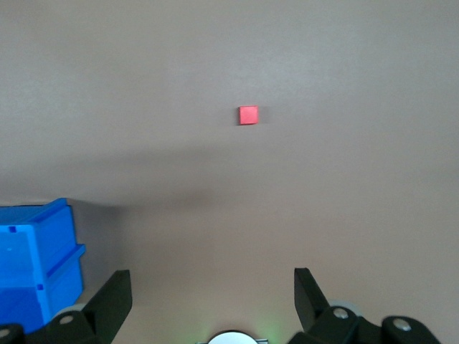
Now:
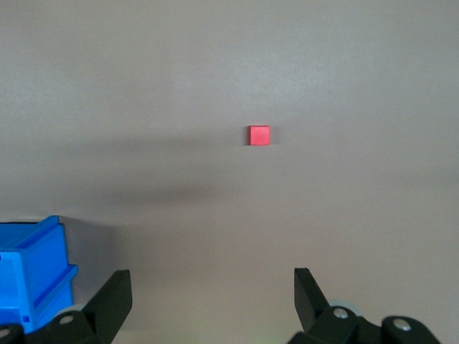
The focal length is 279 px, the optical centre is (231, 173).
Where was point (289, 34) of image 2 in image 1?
[272, 20]
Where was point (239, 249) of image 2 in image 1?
[234, 224]
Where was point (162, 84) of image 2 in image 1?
[157, 71]
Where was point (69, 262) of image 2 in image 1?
[77, 241]
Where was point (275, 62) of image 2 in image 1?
[260, 46]
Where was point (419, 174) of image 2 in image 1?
[402, 147]
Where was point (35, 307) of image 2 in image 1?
[48, 276]
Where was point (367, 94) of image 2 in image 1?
[348, 72]
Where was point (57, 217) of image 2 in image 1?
[65, 199]
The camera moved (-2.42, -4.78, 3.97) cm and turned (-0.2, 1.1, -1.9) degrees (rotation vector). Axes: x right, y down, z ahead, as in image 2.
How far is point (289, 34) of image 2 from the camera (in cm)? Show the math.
Match in image 1: (272, 20)
Lens distortion: small
With the camera's turn undone = (272, 20) rotated by (0.2, -1.1, 1.9) degrees = (272, 21)
Disparity in x = 272 − 289 = -17 px
Pixels from centre = 272 − 231 = 41 px
Depth = (focal length × move right − pixels from centre × move ahead) ÷ disparity = (279 × (-2.42) − 41 × 3.97) ÷ (-17) = (-675.18 − 162.77) ÷ (-17) = -837.95 ÷ (-17) = 49.3 cm
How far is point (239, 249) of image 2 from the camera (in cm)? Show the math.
Match in image 1: (234, 224)
Lens distortion: small
With the camera's turn undone = (234, 224) rotated by (0.2, -1.1, 1.9) degrees = (227, 223)
Disparity in y = 223 − 249 = -26 px
Pixels from centre = 223 − 173 = 50 px
Depth = (focal length × move down − pixels from centre × move ahead) ÷ disparity = (279 × (-4.78) − 50 × 3.97) ÷ (-26) = (-1333.62 − 198.5) ÷ (-26) = -1532.12 ÷ (-26) = 58.9 cm
